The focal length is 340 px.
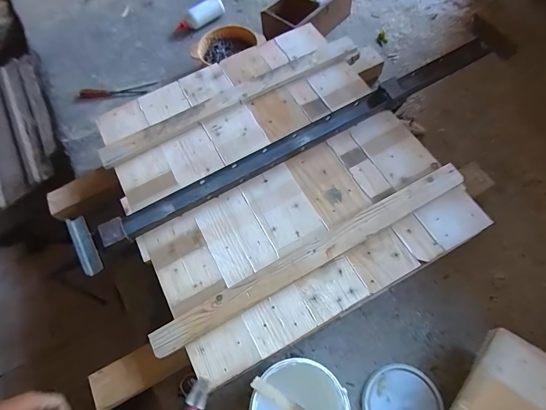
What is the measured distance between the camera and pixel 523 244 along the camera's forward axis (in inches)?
37.69

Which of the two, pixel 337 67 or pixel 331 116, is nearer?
pixel 331 116

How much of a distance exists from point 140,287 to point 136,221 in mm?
265

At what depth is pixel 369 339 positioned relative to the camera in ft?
2.86

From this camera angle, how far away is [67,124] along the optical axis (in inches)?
51.19

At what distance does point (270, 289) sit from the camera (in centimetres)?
73.6

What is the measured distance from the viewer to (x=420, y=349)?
2.797 ft

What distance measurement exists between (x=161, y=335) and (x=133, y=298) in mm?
358

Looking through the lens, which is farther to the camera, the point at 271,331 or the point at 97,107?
the point at 97,107

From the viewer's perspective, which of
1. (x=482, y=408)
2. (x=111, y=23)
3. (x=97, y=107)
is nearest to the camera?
(x=482, y=408)

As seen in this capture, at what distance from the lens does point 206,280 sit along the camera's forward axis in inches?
30.49

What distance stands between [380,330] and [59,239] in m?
1.22

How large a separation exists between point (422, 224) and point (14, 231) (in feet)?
4.79

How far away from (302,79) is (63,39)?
112.8 centimetres

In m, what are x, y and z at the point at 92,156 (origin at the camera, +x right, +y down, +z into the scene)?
(-0.636, -0.171, 1.191)

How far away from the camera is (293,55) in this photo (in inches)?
42.63

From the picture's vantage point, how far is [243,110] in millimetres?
973

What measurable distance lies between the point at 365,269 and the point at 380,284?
0.04 m

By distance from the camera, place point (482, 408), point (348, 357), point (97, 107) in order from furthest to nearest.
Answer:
point (97, 107), point (348, 357), point (482, 408)

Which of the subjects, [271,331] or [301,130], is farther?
[301,130]

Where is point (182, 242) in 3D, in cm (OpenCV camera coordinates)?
(-21.9, 9.0, 81.4)

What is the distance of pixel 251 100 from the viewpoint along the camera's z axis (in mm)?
990

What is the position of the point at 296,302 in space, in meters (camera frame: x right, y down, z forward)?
(0.052, 0.213, 0.738)
